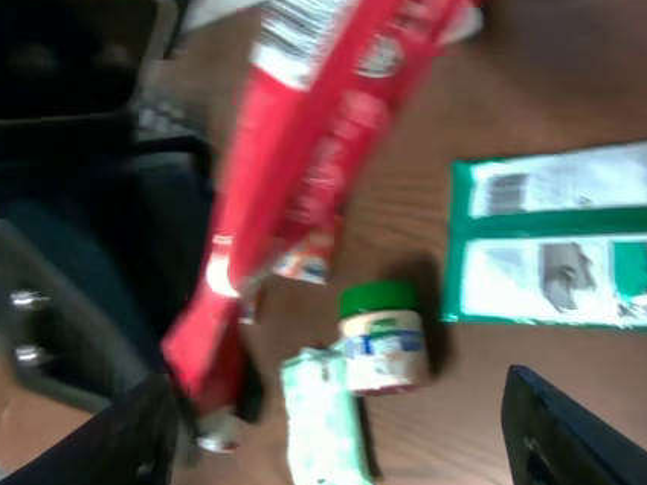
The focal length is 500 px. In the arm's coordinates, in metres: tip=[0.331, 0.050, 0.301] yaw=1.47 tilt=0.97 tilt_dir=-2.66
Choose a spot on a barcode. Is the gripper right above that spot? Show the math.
Barcode: at (505, 186)
Where the gripper would land: (624, 406)
Error right in the picture ≈ -0.055 m
Error up in the picture ≈ 0.168 m
Picture right, in the arm's axes = (cos(yaw), sin(yaw)) = (cos(1.47), sin(1.47)) = (0.101, 0.995)
Picture up, in the arm's axes = (-sin(yaw), cos(yaw)) = (-0.995, 0.101)
Move = error right · picture right + error up · picture up = -0.055 · (0.101, 0.995) + 0.168 · (-0.995, 0.101) = (-0.173, -0.038) m
New position = tip + move = (0.331, 0.050) + (-0.173, -0.038) = (0.158, 0.012) m
Length of the move = √((-0.173)² + (-0.038)²) = 0.177 m
Lined up (within 0.02 m)? 0.177 ≥ 0.02, so no
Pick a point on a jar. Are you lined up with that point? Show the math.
Jar: at (383, 342)
Where the gripper would land: (624, 406)
Error right in the picture ≈ -0.147 m
Error up in the picture ≈ 0.046 m
Picture right, in the arm's axes = (cos(yaw), sin(yaw)) = (cos(1.47), sin(1.47)) = (0.101, 0.995)
Picture up, in the arm's axes = (-sin(yaw), cos(yaw)) = (-0.995, 0.101)
Move = error right · picture right + error up · picture up = -0.147 · (0.101, 0.995) + 0.046 · (-0.995, 0.101) = (-0.061, -0.142) m
New position = tip + move = (0.331, 0.050) + (-0.061, -0.142) = (0.270, -0.092) m
Length of the move = √((-0.061)² + (-0.142)²) = 0.155 m
Lined up (within 0.02 m)? 0.155 ≥ 0.02, so no
